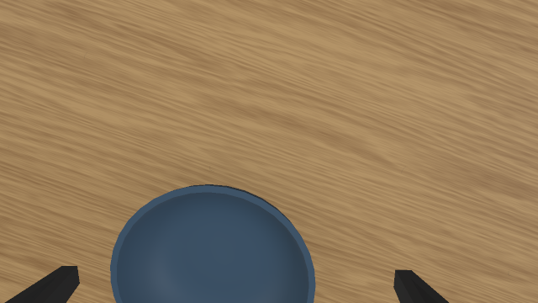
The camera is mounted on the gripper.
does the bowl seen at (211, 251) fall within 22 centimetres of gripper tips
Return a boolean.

True

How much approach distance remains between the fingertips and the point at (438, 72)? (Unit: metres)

Approximately 0.093 metres.

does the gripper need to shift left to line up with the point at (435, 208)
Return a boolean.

False

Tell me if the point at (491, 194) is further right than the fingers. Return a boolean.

True

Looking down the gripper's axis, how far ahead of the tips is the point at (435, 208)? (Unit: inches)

Approximately 3.6 inches.

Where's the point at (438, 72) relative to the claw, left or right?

Right.

